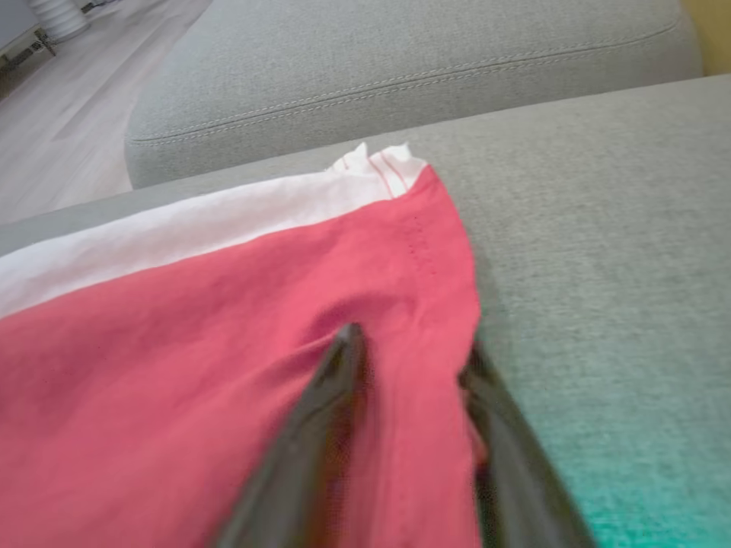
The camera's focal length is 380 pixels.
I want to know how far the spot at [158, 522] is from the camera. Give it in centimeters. about 8.0 centimetres
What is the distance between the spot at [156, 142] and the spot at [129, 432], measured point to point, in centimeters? about 33.6 centimetres
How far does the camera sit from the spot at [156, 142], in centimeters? about 37.1 centimetres
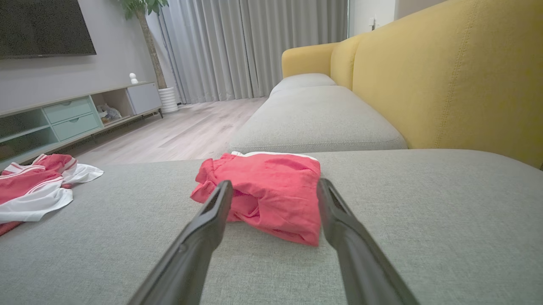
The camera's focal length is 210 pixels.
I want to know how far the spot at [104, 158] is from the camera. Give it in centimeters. about 170.5 centimetres
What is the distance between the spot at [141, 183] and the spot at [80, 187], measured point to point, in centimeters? about 15.2 centimetres
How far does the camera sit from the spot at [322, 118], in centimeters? about 71.4 centimetres
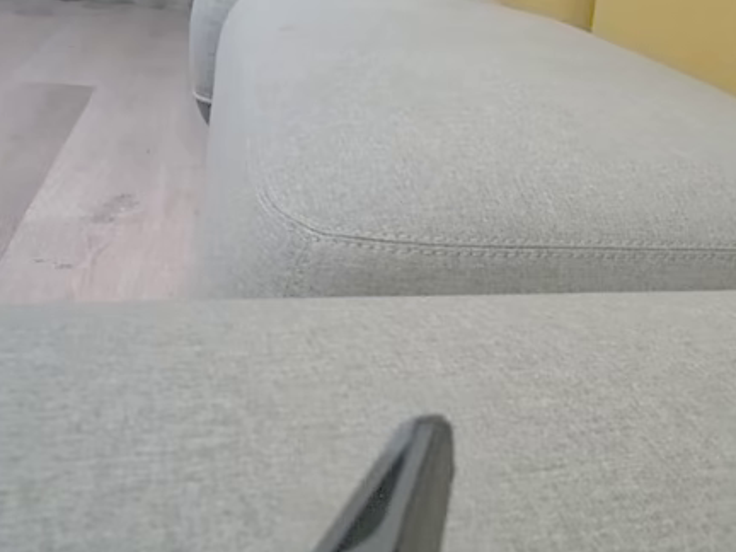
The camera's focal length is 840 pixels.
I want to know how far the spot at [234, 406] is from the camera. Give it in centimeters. about 20.1 centimetres
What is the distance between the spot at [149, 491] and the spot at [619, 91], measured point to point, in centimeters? about 65.3 centimetres
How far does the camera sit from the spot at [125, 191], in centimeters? about 149.4 centimetres
